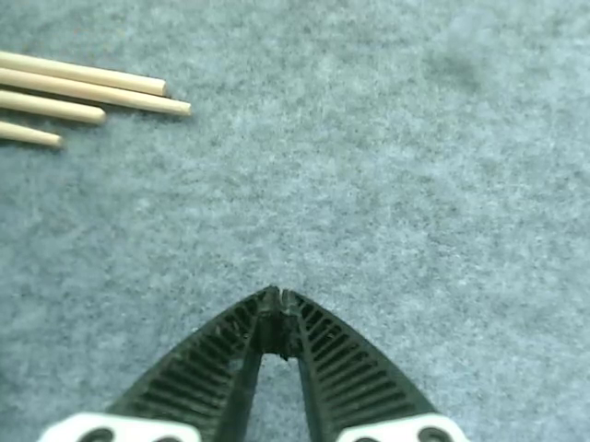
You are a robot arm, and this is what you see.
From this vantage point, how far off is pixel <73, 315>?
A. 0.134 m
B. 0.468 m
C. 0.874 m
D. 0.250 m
A.

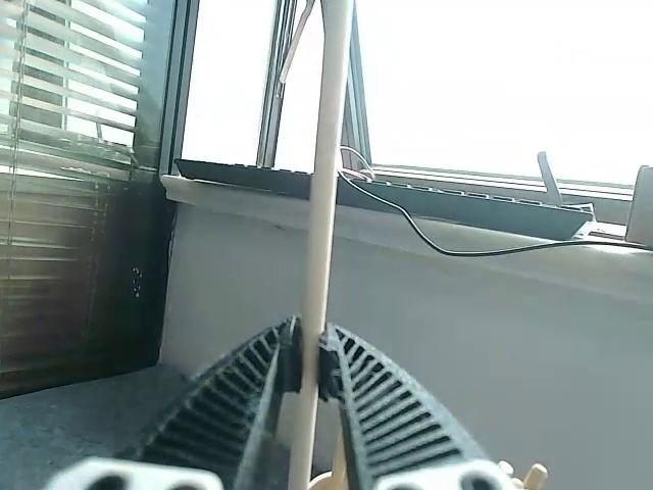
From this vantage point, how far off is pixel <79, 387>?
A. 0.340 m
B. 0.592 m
B.

